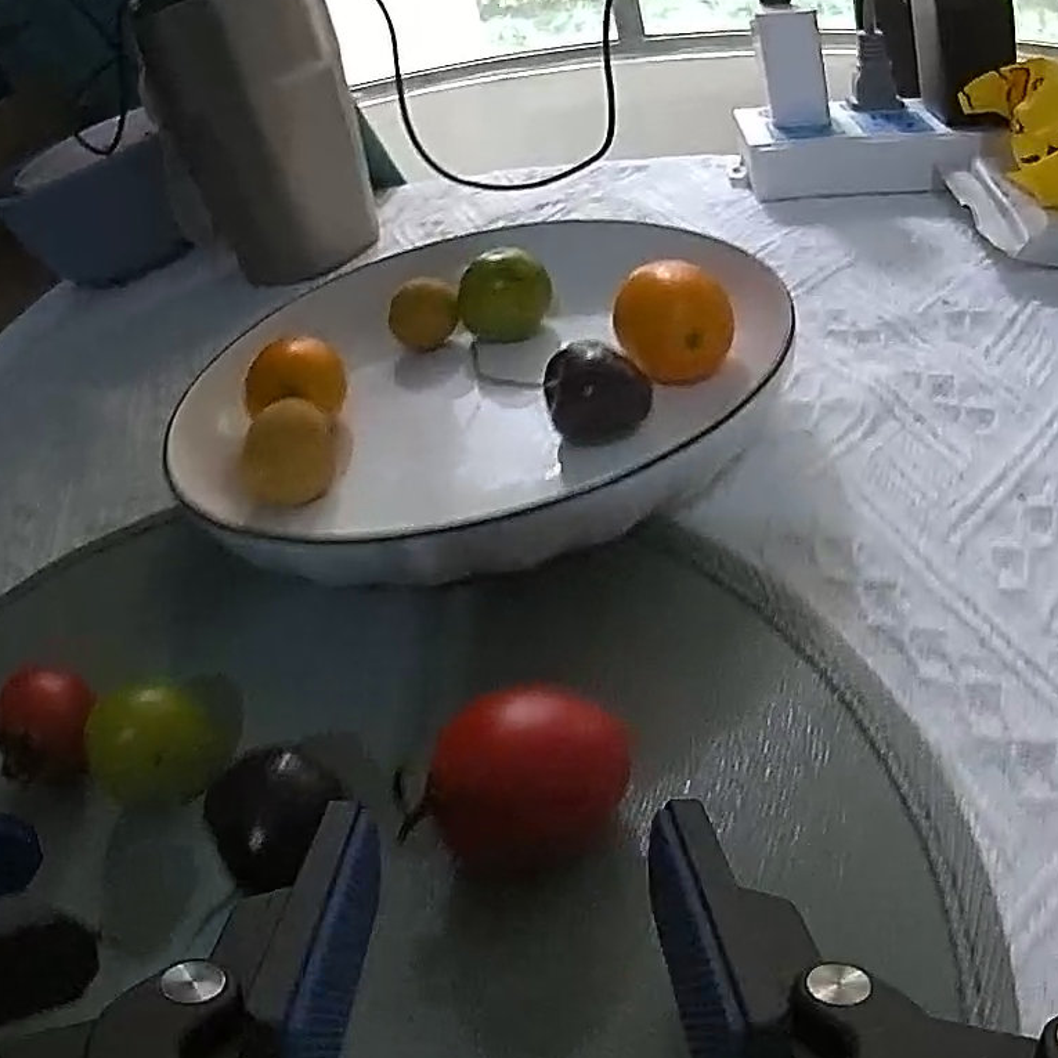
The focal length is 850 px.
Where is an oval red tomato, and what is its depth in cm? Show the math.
Location: (529, 777)
Opposite edges: (429, 759), (620, 803)
Size in the image = √((620 - 429)² + (803 - 759)²) = 196 px
Actual size ≈ 3.2 cm
Distance from the camera = focal length · actual size / size in the image = 850 · 3.2 / 196 = 13.9 cm
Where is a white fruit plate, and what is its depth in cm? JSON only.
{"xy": [747, 414], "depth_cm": 17.6}
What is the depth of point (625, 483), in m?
0.165
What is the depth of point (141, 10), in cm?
28.4
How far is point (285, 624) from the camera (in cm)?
20.7
